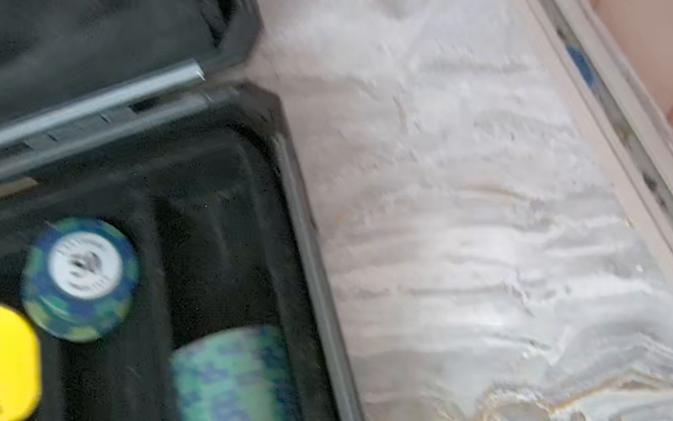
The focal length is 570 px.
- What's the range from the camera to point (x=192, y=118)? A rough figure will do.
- 212 millimeters
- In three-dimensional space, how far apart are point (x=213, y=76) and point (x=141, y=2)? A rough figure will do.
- 39 millimeters
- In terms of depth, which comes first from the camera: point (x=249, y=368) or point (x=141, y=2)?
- point (x=249, y=368)
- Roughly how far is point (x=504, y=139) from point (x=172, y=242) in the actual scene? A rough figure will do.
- 146 millimeters
